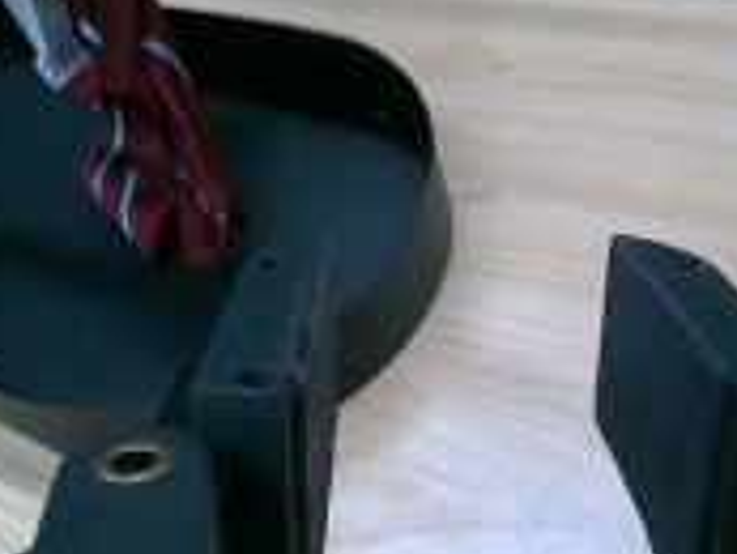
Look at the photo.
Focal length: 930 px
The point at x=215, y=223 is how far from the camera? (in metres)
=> 0.287 metres
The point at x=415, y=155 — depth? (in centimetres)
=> 30.1 centimetres
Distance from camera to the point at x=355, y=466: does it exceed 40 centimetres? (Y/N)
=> N
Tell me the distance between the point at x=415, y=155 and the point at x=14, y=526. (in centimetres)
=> 16.0 centimetres
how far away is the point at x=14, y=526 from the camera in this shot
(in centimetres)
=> 24.2 centimetres
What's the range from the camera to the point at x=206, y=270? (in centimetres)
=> 29.0 centimetres
